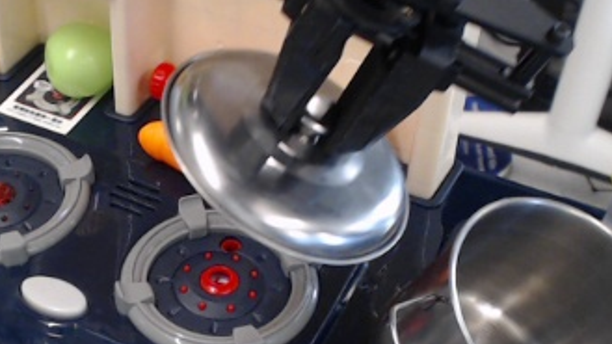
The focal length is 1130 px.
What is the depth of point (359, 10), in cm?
32.6
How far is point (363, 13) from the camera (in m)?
0.326
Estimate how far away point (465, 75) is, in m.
0.333
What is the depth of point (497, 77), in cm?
33.1
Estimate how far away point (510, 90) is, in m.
0.333
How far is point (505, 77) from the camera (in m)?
0.332
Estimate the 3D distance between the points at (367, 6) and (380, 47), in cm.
1.3
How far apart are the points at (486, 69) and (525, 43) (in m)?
0.017
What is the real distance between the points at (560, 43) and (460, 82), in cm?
3.1
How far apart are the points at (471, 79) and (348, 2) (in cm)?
4.3
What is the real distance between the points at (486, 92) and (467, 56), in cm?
1.3
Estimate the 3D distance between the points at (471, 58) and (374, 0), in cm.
3.3
